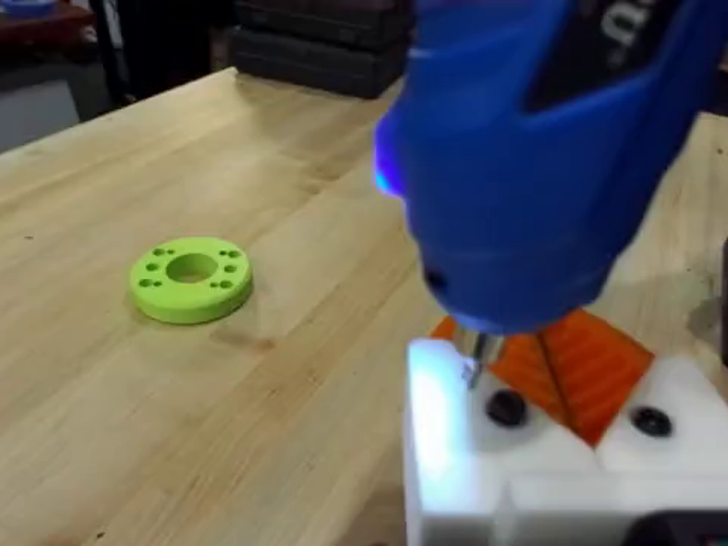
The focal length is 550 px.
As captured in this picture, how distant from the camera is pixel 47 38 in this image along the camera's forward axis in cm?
139.9

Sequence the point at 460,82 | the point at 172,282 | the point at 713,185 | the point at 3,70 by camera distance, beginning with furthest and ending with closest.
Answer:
1. the point at 3,70
2. the point at 713,185
3. the point at 172,282
4. the point at 460,82

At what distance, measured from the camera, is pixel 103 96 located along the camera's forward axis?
2.560m

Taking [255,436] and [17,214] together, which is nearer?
[255,436]

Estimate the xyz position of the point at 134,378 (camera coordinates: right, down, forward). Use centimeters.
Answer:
(-15.0, 6.9, 36.6)

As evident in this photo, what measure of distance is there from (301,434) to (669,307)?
0.324 metres

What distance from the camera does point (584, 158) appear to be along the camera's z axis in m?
0.100

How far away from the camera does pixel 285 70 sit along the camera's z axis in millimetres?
807

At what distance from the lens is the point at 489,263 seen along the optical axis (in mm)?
118

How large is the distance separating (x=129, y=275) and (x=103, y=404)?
0.351 feet

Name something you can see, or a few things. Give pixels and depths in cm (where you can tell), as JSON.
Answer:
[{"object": "orange wedge", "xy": [569, 364]}, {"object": "lime-green disc", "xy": [191, 279], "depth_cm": 44.5}]

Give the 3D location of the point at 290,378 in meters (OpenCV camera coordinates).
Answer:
(-0.049, 0.071, 0.372)

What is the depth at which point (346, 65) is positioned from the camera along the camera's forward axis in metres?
0.766

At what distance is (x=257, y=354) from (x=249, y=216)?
0.598ft

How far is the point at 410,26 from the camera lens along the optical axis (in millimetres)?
833

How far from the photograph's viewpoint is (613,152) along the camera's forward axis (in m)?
0.100

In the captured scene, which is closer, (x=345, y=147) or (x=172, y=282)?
(x=172, y=282)
